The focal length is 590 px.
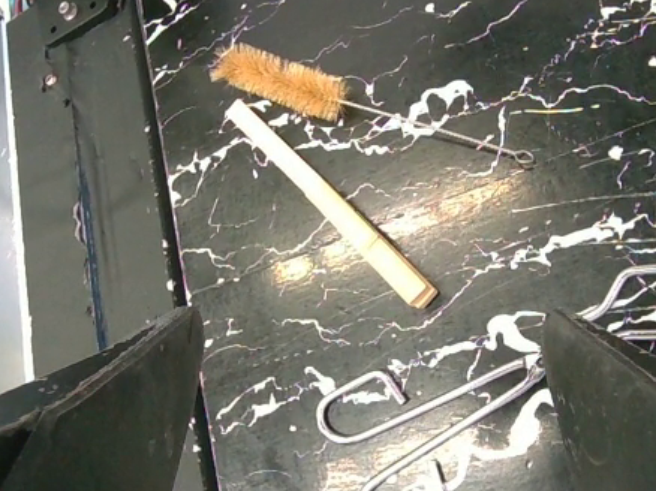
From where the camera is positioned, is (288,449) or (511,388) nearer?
(511,388)

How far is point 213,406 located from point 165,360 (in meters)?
0.231

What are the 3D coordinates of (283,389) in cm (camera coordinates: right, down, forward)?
(-2.4, 8.0, 32.6)

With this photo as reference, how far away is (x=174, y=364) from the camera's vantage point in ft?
0.429

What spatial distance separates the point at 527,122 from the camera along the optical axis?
294mm

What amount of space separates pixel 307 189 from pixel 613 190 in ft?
0.528

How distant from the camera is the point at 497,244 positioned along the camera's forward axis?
289 mm

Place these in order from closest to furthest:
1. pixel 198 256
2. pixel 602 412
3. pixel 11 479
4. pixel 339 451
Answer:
pixel 11 479, pixel 602 412, pixel 339 451, pixel 198 256

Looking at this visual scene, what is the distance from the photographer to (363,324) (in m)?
0.313

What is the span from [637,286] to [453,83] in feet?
0.472

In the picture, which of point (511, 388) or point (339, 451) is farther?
point (339, 451)

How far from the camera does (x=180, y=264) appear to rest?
1.240ft

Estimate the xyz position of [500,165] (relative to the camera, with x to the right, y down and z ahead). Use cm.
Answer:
(8.9, -4.1, 29.6)

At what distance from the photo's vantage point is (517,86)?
11.83 inches

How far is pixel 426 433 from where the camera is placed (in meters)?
0.287

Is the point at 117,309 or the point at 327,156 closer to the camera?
the point at 327,156

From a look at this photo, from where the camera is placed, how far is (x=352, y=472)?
29.9cm

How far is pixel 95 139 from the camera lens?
42.9 centimetres

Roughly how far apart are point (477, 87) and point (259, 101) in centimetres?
13.8

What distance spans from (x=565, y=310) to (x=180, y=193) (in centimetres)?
24.7

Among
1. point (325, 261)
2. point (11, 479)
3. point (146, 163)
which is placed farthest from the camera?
point (146, 163)

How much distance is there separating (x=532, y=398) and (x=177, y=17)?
34.5cm

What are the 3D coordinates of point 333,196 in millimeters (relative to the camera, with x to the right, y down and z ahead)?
(3, -27, 322)
